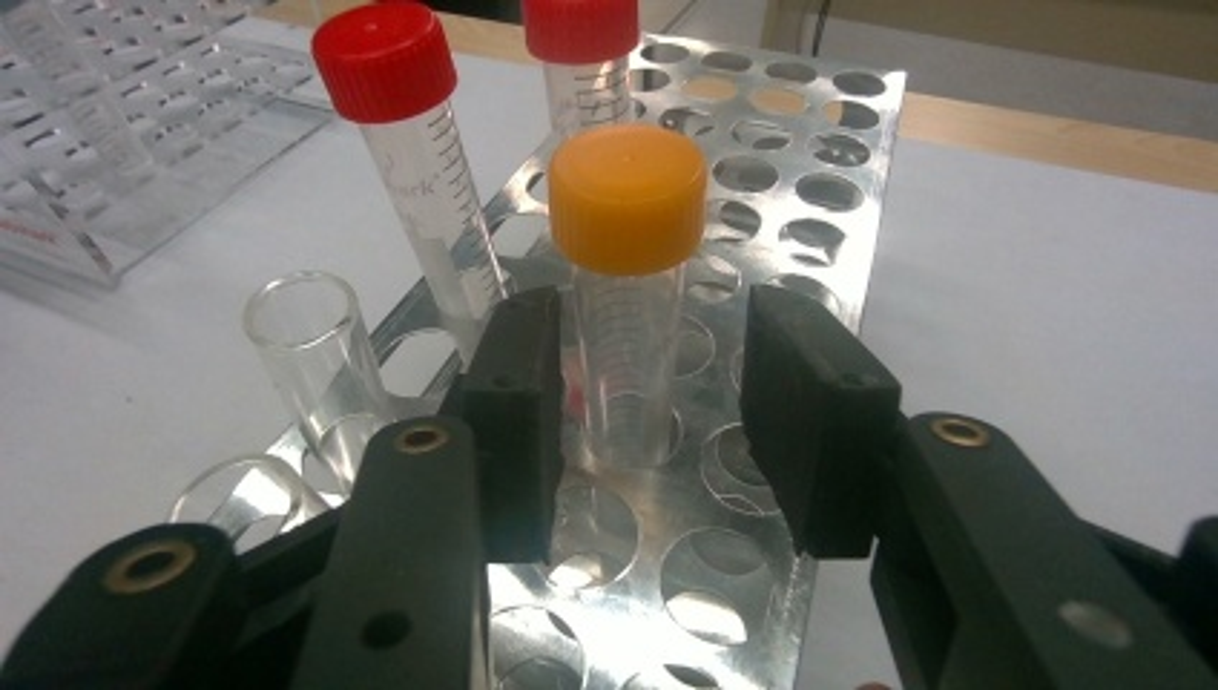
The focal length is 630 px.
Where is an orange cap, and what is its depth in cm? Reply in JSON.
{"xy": [627, 168], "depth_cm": 6.9}
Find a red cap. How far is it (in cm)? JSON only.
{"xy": [383, 56], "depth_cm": 9.4}
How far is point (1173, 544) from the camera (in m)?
0.183
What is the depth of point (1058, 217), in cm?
28.7
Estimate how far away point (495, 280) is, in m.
0.139
